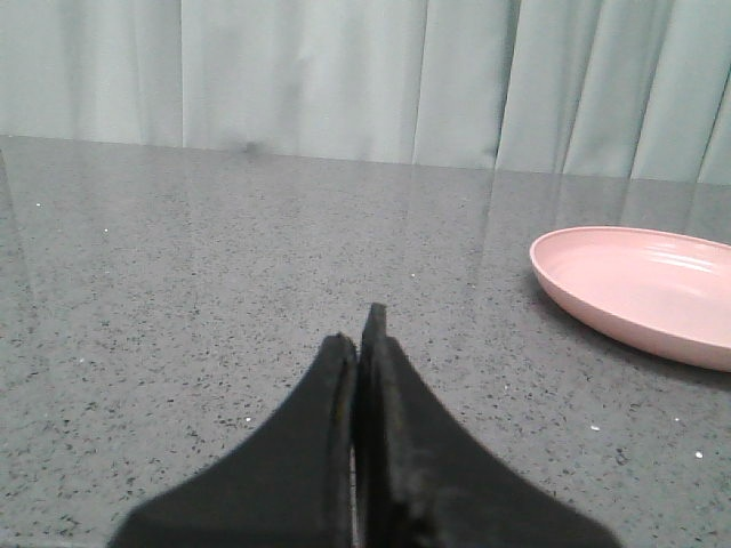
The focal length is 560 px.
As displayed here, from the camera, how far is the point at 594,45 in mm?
723

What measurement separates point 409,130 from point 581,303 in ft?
1.60

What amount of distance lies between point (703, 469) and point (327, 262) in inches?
10.79

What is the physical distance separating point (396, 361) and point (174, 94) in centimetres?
74.3

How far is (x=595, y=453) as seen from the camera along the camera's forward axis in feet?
0.81

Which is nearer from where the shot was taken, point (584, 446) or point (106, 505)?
point (106, 505)

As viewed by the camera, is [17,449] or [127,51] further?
[127,51]

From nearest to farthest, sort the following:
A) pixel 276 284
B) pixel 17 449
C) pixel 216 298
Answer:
pixel 17 449 < pixel 216 298 < pixel 276 284

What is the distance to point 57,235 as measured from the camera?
0.45 meters

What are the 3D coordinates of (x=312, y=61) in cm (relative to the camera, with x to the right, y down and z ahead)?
(-7.1, -24.8, 74.3)

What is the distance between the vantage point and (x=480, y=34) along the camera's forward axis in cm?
72.3

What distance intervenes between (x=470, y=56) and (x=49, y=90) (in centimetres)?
56.2

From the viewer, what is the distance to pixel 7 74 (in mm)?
747

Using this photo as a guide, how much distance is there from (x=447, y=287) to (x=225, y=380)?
0.601 feet

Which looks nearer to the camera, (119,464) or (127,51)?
(119,464)

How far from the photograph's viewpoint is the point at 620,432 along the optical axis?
0.26 metres

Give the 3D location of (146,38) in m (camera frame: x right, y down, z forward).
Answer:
(-0.284, -0.272, 0.730)

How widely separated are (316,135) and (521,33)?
297mm

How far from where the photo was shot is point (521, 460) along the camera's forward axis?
0.24 metres

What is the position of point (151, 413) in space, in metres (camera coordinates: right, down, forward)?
(-0.097, 0.074, 0.254)

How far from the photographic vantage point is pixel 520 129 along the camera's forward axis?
0.76 m

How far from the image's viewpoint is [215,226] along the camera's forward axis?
0.49m

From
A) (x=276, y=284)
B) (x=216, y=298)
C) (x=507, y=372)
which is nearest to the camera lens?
(x=507, y=372)
